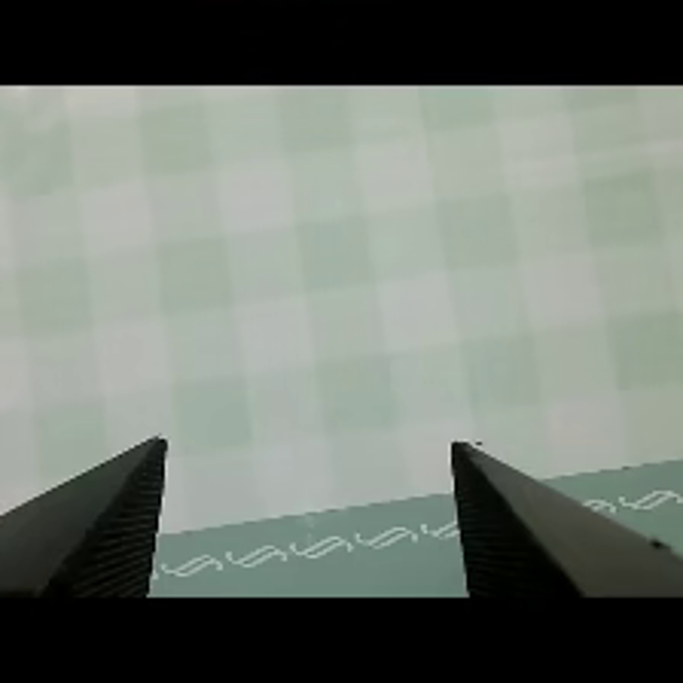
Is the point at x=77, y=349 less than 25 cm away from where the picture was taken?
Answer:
nope
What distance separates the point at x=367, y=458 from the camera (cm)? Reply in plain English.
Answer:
The distance between the lens and the point at x=367, y=458 is 39.0 cm.
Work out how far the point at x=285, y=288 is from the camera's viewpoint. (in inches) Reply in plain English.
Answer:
The point at x=285, y=288 sits 15.7 in from the camera.
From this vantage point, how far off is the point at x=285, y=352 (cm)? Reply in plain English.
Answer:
Seen from the camera, the point at x=285, y=352 lies at a depth of 39.7 cm.
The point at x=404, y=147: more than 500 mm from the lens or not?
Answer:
nope
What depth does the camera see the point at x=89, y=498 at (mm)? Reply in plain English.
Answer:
In camera coordinates, the point at x=89, y=498 has a depth of 107 mm.
